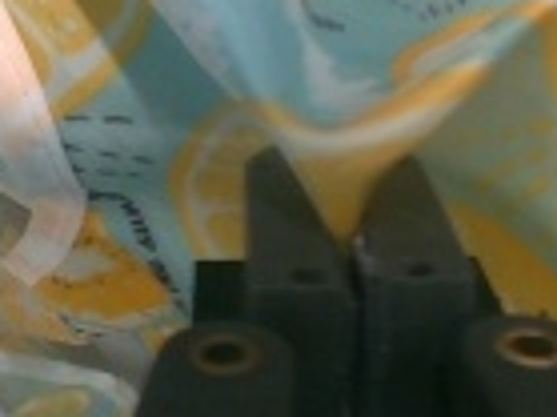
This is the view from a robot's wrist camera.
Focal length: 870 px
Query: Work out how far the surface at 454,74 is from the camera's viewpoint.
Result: 3.7 inches
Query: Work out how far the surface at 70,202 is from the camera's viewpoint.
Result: 4.5 inches
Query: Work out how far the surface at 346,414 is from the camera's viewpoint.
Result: 3.2 inches
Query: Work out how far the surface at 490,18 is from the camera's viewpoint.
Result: 3.9 inches
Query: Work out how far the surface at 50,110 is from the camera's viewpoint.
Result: 3.9 inches
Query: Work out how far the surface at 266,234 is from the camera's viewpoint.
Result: 3.4 inches
